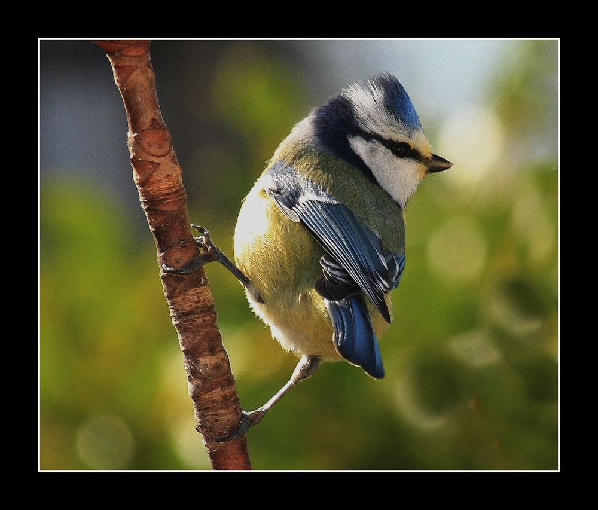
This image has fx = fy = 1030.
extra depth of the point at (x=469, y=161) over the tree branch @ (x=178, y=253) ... 0.06 meters
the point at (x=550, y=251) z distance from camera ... 0.29 meters
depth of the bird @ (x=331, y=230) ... 0.26 meters
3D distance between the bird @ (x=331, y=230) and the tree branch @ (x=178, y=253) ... 0.04 meters
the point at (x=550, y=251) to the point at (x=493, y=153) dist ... 0.04 meters
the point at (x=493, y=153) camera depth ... 0.30 meters
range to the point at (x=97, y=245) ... 0.29 meters
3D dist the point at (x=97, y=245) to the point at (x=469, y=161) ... 0.11 meters
